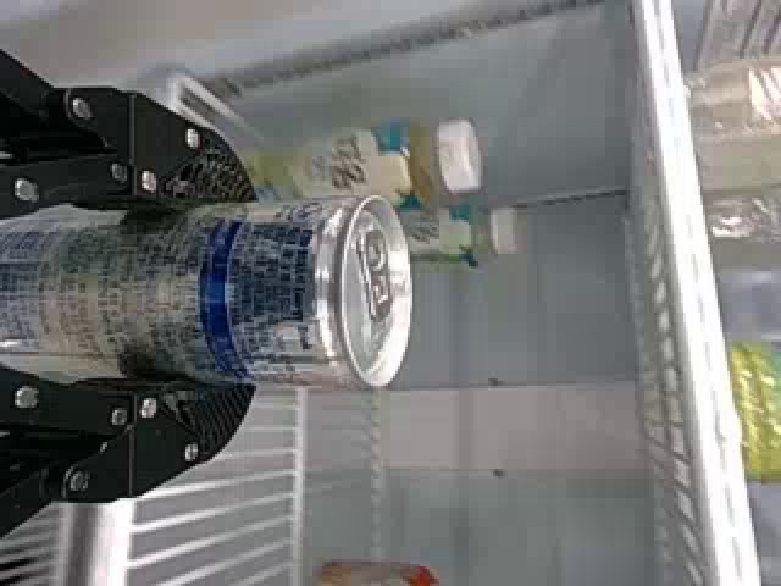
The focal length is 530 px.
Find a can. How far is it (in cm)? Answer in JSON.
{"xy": [223, 294], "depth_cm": 13.2}
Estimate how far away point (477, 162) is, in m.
0.318
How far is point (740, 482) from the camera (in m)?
0.183
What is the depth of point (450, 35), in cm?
31.8
